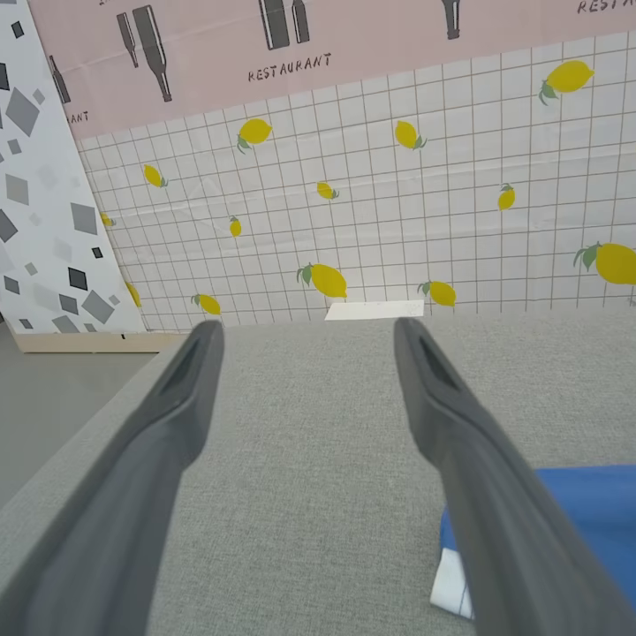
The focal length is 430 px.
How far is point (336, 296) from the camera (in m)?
1.04
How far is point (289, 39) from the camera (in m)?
0.82
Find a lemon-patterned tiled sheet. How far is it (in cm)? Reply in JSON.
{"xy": [458, 184], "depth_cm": 85.2}
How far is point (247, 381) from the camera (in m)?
0.42
